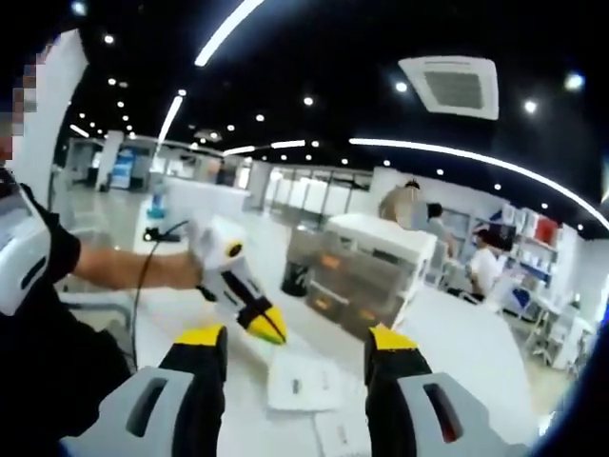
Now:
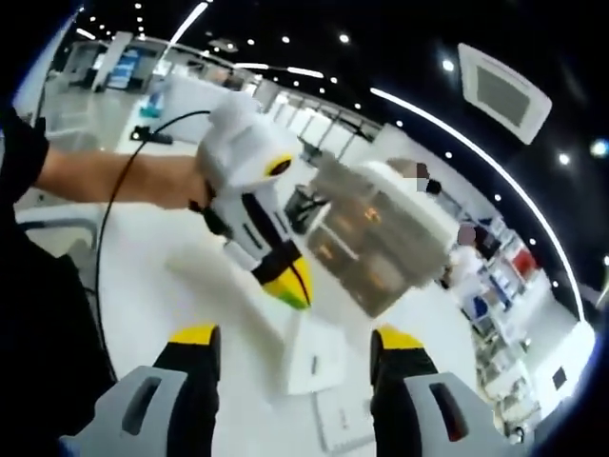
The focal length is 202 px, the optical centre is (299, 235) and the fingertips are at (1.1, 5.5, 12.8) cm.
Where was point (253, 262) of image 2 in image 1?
[234, 315]
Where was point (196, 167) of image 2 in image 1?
[189, 259]
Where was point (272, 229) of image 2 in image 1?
[246, 292]
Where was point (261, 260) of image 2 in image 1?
[238, 313]
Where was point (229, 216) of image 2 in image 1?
[212, 288]
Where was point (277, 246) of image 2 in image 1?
[250, 302]
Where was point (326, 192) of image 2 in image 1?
[306, 256]
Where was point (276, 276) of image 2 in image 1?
[249, 322]
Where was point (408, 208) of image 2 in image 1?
[376, 245]
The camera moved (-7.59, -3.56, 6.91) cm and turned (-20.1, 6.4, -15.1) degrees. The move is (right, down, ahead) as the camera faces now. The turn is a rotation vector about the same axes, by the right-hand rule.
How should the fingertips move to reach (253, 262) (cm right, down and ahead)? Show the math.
Same point in image 1: (234, 315)
Lens distortion: too large to triangulate
Depth ≈ 16.4 cm
Right of the camera = (x - centre x) · depth / focal length = (253 - 299) · 16.4 / 202 = -3.7 cm
Down from the camera = (y - centre y) · depth / focal length = (262 - 235) · 16.4 / 202 = 2.2 cm
Offset = (right, down, depth) - fingertips = (-3.7, 2.2, 16.4) - (1.1, 5.5, 12.8) = (-4.8, -3.3, 3.6) cm
Is that point where the fingertips would close? no
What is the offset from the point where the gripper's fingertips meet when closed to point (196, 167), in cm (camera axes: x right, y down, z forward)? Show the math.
Same point in image 1: (189, 259)
Lens distortion: too large to triangulate
Depth ≈ 15.6 cm
Right of the camera ≈ -9.2 cm
Down from the camera ≈ -6.1 cm
Offset = (right, down, depth) - fingertips = (-9.2, -6.1, 15.6) - (1.1, 5.5, 12.8) = (-10.3, -11.6, 2.8) cm
Is that point where the fingertips would close? no
